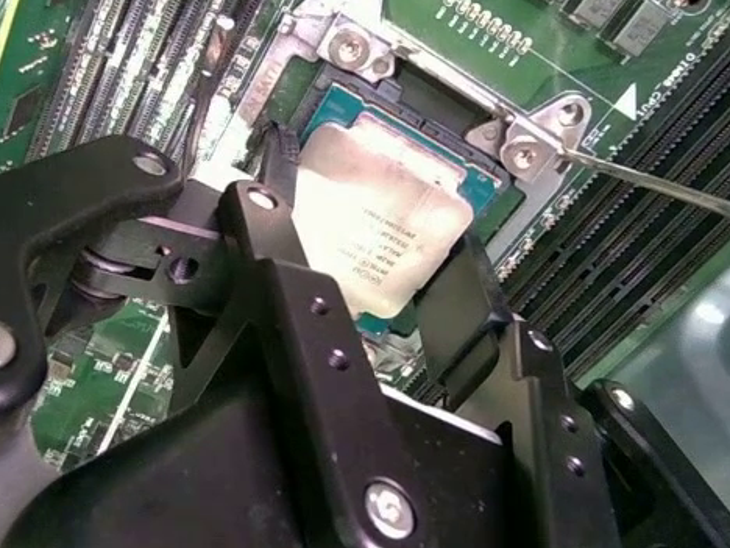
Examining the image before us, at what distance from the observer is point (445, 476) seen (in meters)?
0.084

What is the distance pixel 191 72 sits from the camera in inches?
5.29

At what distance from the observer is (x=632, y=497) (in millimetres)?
109

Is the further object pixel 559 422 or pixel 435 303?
pixel 435 303

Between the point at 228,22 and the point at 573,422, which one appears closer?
the point at 573,422

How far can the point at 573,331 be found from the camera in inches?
6.92

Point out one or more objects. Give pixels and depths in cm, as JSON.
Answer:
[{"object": "thin socket lever", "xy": [696, 197], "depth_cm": 10.9}, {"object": "cpu", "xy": [379, 216], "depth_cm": 14.4}, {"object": "open socket", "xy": [348, 38], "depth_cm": 12.8}]

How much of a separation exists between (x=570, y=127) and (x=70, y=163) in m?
0.108

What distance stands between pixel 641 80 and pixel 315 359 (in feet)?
0.351

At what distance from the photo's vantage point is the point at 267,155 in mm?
133

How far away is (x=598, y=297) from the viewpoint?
0.170m

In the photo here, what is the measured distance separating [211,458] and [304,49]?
0.314 feet

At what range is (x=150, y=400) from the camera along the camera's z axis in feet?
0.629

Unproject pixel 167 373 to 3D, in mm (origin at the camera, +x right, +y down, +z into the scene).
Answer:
(-60, 30, 186)

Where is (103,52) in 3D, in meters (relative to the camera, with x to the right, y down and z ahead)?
(-0.057, -0.049, 0.130)

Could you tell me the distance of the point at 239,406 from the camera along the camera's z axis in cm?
7.5

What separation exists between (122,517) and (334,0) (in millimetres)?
109

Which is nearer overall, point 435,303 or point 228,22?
point 228,22
